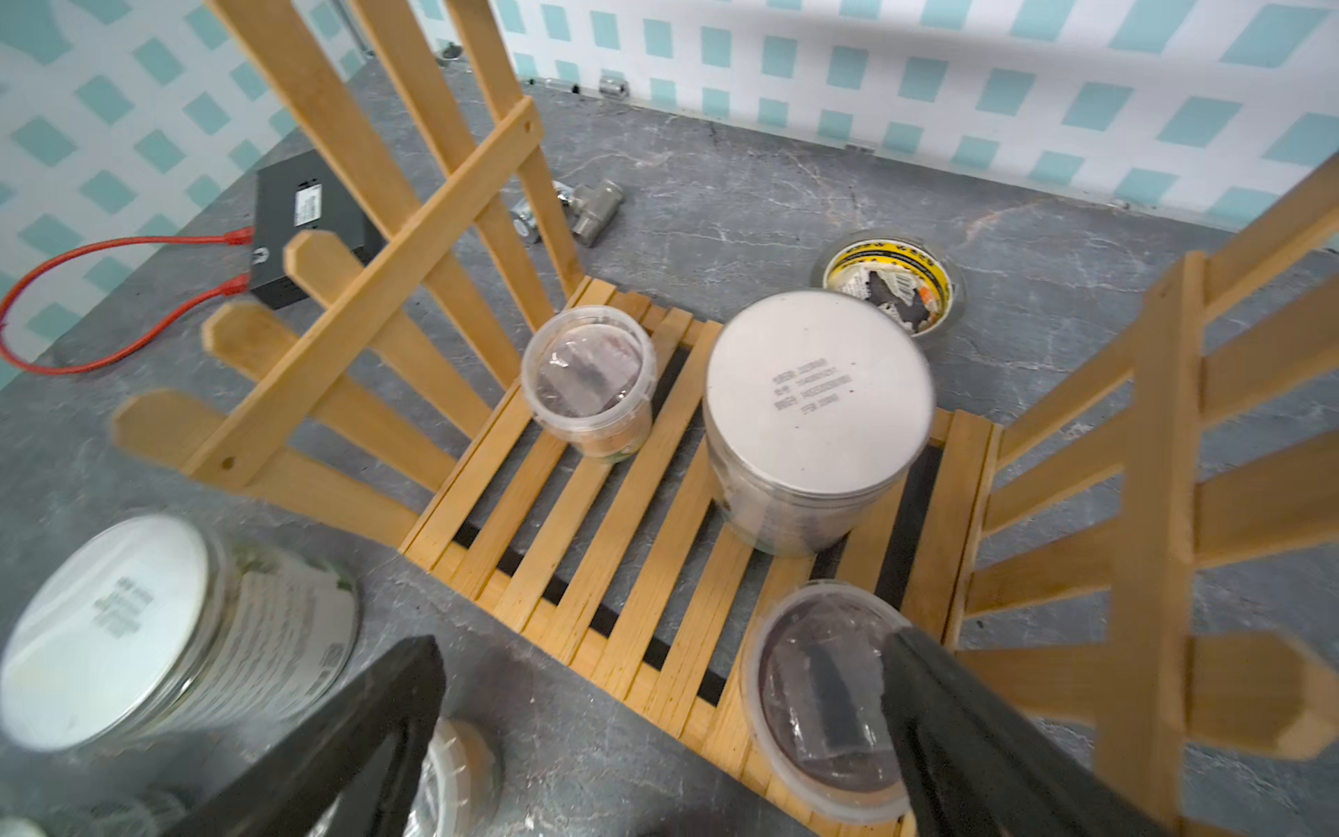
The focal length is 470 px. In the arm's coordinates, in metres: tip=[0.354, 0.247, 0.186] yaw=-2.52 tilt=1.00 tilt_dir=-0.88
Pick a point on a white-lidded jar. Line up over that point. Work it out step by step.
White-lidded jar: pixel (178, 632)
Spot straight below the gripper: (697, 690)
Gap right in the picture: about -0.206 m
Gap up in the picture: about 0.016 m
Picture right, in the arm's axes = (cos(yaw), sin(yaw)) = (cos(-2.52), sin(-2.52)) = (-0.813, -0.582)
Picture up, in the arm's axes = (-sin(yaw), cos(yaw)) = (0.582, -0.813)
Move = gap right * picture right + gap up * picture up = -0.206 * (-0.813, -0.582) + 0.016 * (0.582, -0.813) = (0.177, 0.107) m
New position = tip + move = (0.354, 0.247) + (0.177, 0.107) = (0.531, 0.354) m
Distance to move = sqrt(0.177^2 + 0.107^2) = 0.207 m
Lined up already (within 0.02 m)? 0.207 >= 0.02, so no
